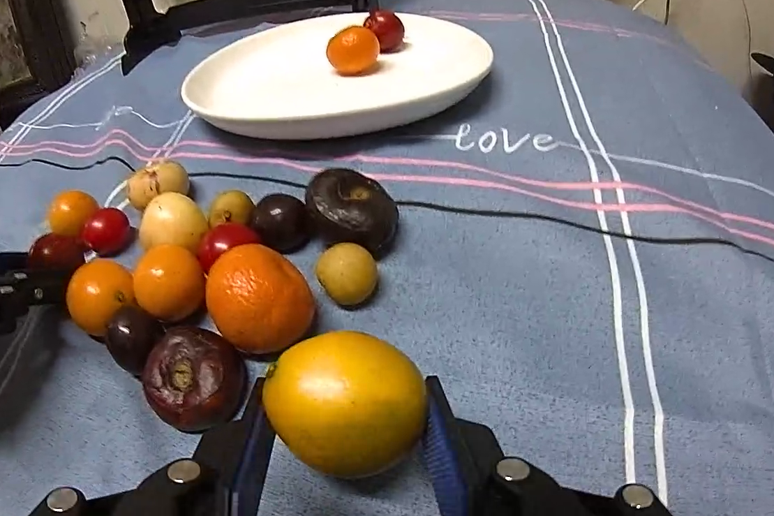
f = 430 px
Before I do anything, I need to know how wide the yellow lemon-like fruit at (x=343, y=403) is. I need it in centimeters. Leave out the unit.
3.7
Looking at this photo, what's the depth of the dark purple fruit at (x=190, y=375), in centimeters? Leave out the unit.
15.1
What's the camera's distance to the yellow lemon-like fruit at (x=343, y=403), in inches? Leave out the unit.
3.7
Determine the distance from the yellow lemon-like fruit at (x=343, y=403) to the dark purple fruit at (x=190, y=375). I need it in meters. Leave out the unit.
0.081
